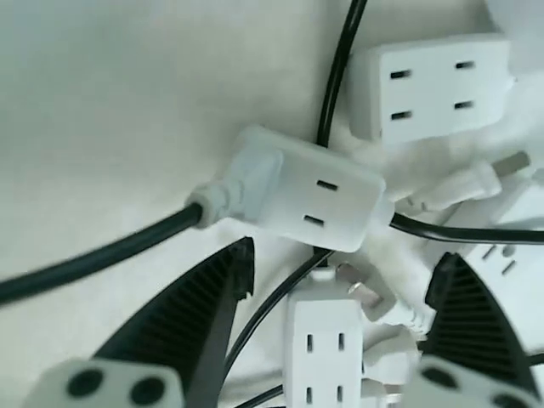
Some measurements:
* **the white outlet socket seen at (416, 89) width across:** 2.9 cm
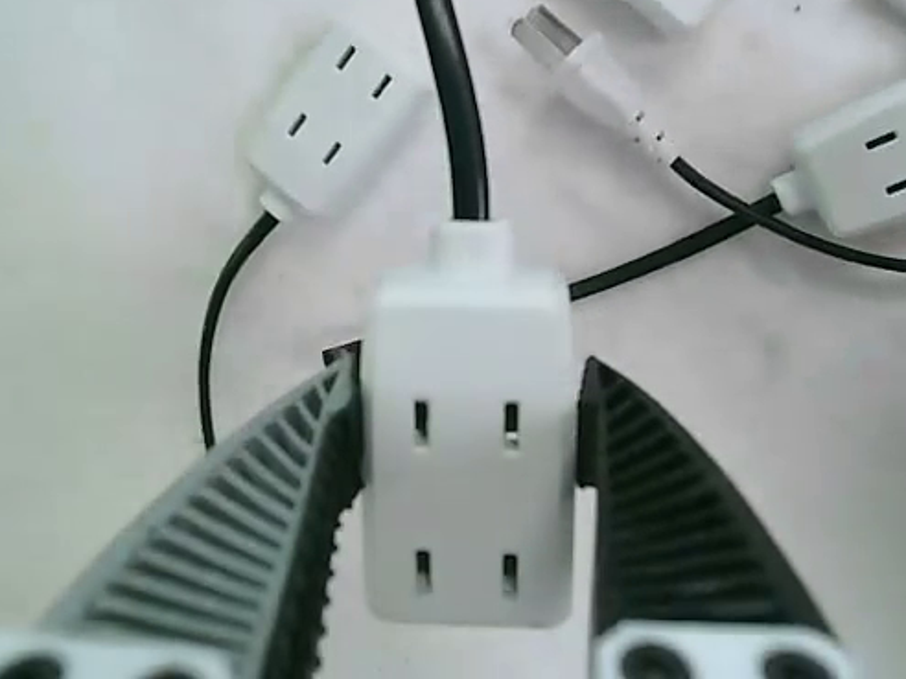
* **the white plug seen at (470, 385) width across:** 3.0 cm
